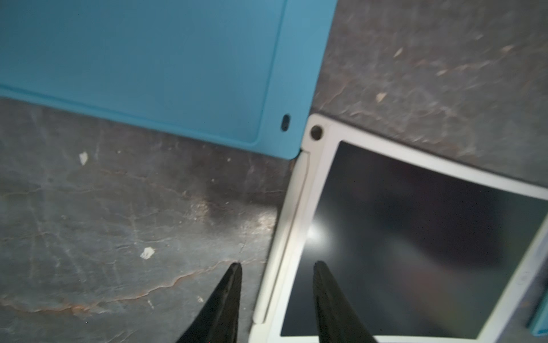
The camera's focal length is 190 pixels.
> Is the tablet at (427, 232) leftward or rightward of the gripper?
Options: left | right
right
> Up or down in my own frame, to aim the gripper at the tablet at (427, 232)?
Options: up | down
down
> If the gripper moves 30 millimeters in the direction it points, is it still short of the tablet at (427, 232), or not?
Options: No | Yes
Yes
